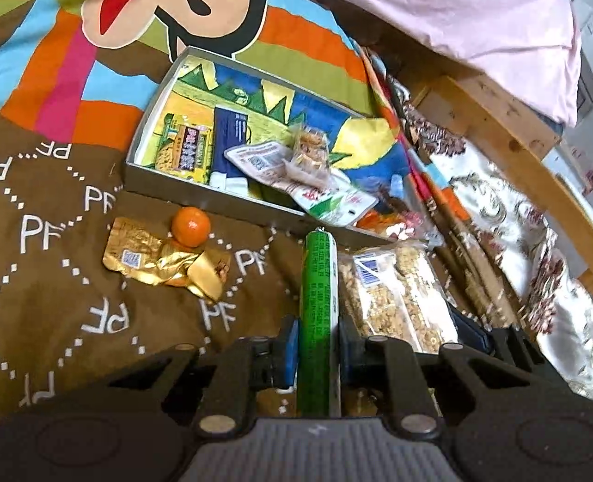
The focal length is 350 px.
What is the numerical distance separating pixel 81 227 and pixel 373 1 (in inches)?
27.55

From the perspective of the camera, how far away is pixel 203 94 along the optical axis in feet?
1.368

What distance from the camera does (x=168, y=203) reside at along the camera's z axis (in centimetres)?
30.0

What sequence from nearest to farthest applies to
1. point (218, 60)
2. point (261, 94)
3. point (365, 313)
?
point (365, 313)
point (218, 60)
point (261, 94)

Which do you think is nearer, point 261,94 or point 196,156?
point 196,156

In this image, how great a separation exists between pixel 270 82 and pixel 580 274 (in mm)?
611

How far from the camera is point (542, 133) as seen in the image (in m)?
0.551

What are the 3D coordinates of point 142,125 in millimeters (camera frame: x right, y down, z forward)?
(-153, -113, 301)

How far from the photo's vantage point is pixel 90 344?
0.541ft

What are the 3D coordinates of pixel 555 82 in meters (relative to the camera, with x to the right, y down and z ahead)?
(0.691, -0.433, 0.656)

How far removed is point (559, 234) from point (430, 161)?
11.05 inches

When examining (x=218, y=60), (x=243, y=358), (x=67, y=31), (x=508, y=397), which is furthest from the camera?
(x=218, y=60)

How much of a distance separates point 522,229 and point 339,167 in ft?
1.111

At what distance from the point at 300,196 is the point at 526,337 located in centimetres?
24.5

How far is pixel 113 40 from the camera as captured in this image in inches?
13.16

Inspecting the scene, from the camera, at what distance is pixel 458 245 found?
42.8cm

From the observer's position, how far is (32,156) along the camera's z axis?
0.683 ft

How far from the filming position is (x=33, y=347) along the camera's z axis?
0.466 feet

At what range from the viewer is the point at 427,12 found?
0.605m

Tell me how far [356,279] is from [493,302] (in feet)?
0.895

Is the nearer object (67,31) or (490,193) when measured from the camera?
(67,31)

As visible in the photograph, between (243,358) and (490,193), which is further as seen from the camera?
(490,193)

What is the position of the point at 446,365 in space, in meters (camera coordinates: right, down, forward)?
(0.040, 0.034, 0.082)
